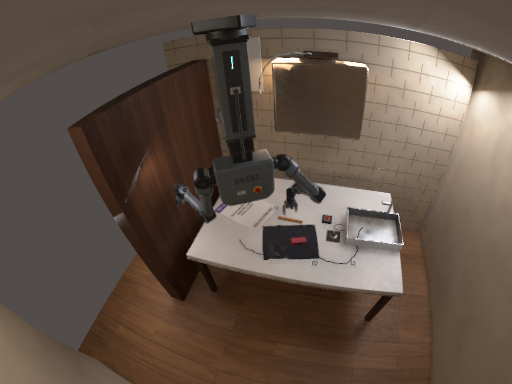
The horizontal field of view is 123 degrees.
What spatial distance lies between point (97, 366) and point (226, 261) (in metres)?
1.64

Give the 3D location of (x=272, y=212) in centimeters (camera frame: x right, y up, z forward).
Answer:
(15.1, -18.8, 217.7)

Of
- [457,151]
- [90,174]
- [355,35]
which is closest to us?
[90,174]

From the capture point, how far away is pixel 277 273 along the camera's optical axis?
1.70 m

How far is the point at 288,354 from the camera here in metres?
1.80

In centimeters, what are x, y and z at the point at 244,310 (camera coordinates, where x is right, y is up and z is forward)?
(-11.5, -118.9, 218.8)

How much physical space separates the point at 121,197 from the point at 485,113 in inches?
115.64

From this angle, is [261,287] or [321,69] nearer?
[321,69]

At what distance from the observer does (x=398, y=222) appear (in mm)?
1843

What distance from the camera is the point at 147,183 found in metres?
1.61

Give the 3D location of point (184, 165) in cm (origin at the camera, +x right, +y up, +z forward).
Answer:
(-63.9, 23.7, 205.7)

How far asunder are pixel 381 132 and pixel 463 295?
172.0cm

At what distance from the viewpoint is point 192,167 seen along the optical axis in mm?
2197

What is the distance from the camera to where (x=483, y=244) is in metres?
1.25

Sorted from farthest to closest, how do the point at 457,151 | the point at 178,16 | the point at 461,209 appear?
the point at 457,151
the point at 461,209
the point at 178,16

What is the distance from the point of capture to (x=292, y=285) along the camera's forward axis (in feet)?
7.76

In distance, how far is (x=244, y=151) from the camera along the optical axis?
117.9cm

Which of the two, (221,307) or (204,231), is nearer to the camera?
(204,231)

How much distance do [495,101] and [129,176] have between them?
9.396 ft

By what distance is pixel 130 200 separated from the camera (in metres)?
1.45

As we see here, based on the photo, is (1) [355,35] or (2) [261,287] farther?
(2) [261,287]

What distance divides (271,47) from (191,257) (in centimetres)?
195.0

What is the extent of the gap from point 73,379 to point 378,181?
122.68 inches
